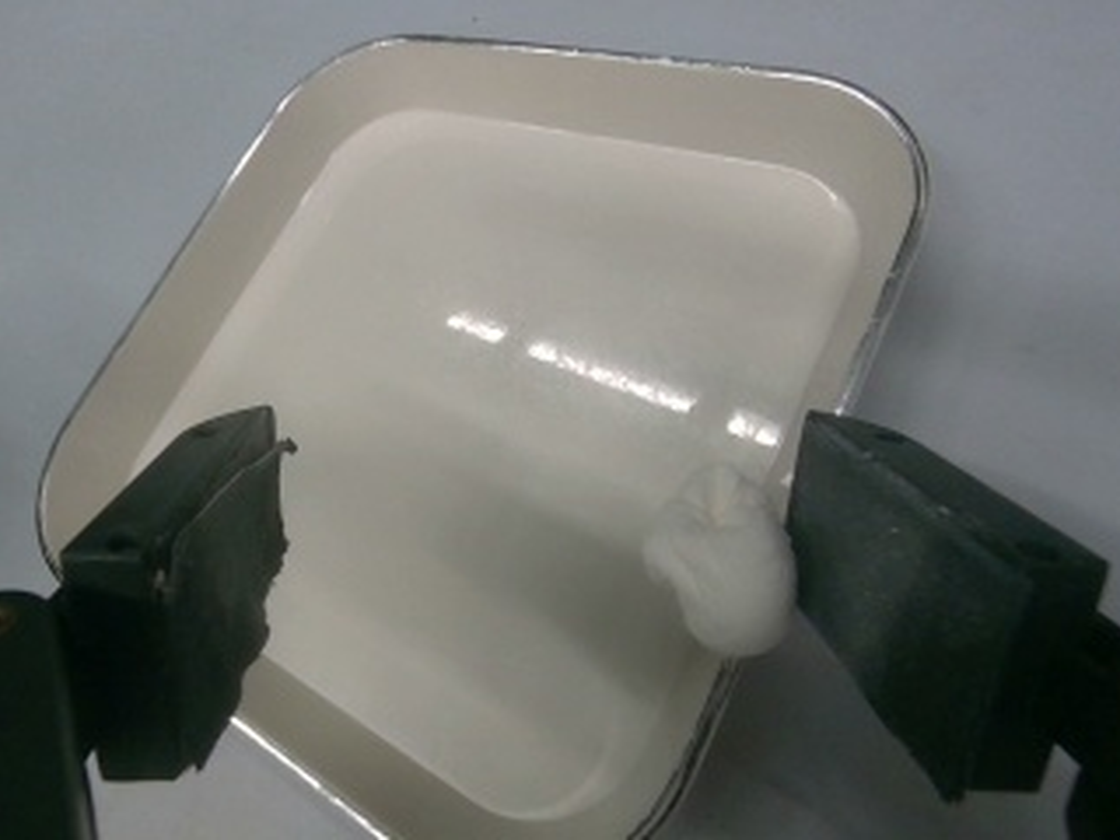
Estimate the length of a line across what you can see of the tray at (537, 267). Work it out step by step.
Physical size ≈ 15.1 cm
Edges: (307, 770), (608, 57)
Size in the image = sqrt((608 - 307)^2 + (770 - 57)^2) = 774 px
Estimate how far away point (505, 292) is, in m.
0.167
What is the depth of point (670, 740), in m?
0.117
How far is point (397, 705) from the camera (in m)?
0.139
